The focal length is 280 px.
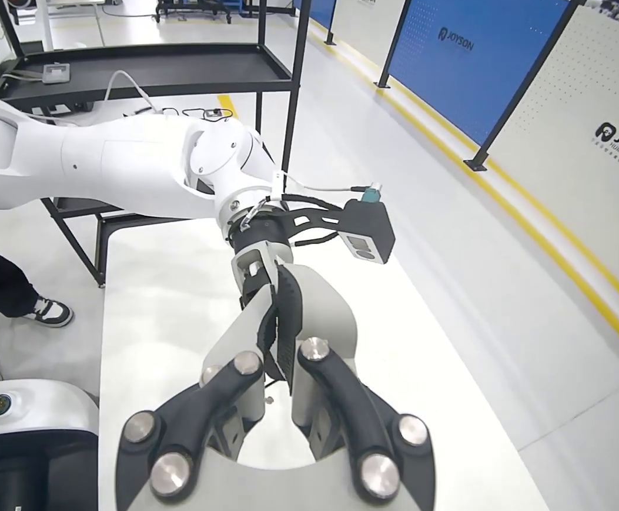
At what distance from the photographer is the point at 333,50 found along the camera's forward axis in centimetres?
346.2

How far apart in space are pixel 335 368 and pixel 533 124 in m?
2.284

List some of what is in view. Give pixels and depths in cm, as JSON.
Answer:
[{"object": "black shelf cart", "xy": [153, 70], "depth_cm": 78.7}]

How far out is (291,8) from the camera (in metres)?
3.865

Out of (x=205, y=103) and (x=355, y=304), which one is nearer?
(x=355, y=304)

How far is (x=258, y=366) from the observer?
7.9 cm

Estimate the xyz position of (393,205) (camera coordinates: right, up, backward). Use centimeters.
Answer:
(47.7, 27.3, -173.1)

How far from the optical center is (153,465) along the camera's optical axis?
0.057m

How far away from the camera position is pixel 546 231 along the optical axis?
1.790m

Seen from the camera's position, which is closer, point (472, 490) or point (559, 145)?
point (472, 490)

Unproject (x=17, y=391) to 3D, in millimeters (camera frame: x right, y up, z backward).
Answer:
(-597, -279, -497)

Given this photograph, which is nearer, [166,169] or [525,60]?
[166,169]

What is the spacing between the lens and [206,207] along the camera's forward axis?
0.312 meters

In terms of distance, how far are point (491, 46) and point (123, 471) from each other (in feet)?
8.355

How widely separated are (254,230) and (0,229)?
1667mm

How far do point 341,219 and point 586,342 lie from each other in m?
1.753

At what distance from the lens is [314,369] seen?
0.256 feet

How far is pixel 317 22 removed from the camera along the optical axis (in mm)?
3556
